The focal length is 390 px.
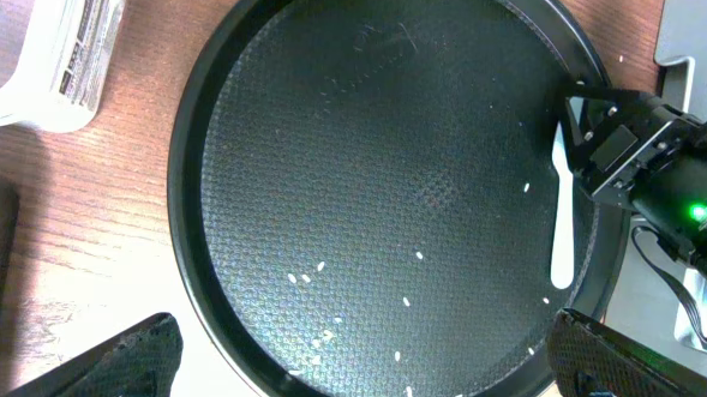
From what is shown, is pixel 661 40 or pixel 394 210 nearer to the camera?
pixel 394 210

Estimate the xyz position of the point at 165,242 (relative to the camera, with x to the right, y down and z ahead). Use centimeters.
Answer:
(-11.3, 2.7, 23.7)

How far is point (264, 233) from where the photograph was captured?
0.825ft

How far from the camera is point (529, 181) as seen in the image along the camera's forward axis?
1.035 ft

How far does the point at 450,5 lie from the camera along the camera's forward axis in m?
0.29

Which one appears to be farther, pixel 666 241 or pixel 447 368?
pixel 447 368

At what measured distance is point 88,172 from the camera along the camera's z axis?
224 mm

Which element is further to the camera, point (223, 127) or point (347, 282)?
point (347, 282)

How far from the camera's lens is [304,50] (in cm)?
25.9

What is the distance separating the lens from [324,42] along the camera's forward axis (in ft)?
0.86

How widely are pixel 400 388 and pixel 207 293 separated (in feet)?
0.50

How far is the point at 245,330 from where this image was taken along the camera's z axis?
0.25 meters

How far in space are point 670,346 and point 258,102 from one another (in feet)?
1.18

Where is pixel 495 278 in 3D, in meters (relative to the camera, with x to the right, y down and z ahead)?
(0.112, 0.064, 0.305)

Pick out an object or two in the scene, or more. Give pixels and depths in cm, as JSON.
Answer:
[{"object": "white spoon", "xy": [564, 217], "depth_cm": 32.5}]

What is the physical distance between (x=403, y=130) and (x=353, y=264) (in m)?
0.10

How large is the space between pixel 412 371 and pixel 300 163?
16.9 centimetres

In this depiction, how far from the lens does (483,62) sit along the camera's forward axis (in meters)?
0.30
